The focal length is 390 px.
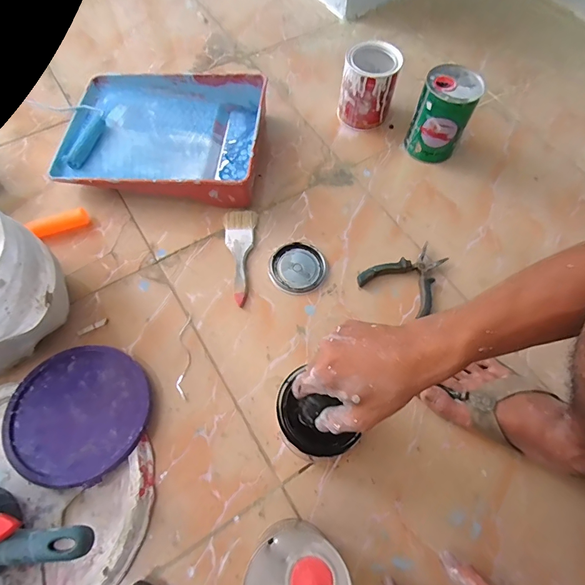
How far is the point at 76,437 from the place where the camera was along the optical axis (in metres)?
0.510

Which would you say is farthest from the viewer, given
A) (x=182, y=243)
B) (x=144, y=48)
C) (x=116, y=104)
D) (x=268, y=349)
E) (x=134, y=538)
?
(x=144, y=48)

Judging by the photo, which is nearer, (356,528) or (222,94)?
(356,528)

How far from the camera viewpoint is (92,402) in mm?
533

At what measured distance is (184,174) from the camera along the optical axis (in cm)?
72.2

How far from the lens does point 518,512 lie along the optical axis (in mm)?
504

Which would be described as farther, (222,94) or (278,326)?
(222,94)

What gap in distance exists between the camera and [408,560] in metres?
0.479

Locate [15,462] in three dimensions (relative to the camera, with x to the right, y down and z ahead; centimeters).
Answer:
(-34.8, 21.4, 48.9)

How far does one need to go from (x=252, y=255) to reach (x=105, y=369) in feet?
0.936

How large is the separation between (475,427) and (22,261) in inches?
24.51

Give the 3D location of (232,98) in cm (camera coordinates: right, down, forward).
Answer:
(-12.2, -39.8, 79.6)

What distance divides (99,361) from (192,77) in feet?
1.886

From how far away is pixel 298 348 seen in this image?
59.5cm

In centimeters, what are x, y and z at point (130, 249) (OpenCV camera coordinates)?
(-28.0, -7.5, 67.0)

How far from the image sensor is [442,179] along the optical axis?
74.7 centimetres

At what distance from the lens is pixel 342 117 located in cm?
80.5

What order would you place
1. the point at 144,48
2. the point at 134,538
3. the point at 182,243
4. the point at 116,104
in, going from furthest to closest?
1. the point at 144,48
2. the point at 116,104
3. the point at 182,243
4. the point at 134,538

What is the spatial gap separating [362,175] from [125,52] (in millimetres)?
649

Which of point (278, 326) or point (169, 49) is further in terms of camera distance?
point (169, 49)

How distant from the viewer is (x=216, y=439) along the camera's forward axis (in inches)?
21.18

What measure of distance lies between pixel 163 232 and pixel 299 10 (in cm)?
74.4

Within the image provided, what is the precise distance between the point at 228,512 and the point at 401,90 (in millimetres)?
947
